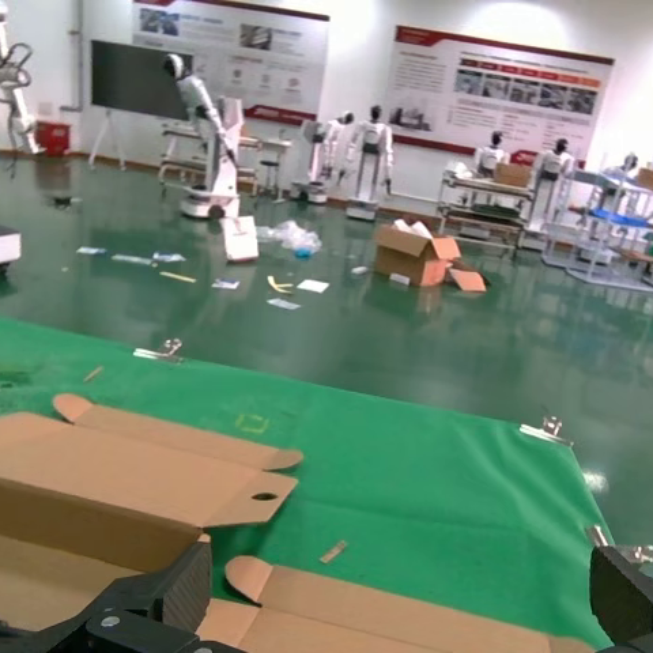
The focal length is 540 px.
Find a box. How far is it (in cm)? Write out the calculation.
Pixel: (415, 257)
Edge pixels: (376, 250), (447, 264)
Apparent size = √((447 − 376)² + (264 − 250)²) = 72 px
True size ≈ 60.7 cm
Distance from the camera = focal length × true size / apparent size = 540 × 60.7 / 72 = 455.2 cm
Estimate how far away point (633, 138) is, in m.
6.18
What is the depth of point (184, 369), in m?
0.79
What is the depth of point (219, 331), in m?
2.96
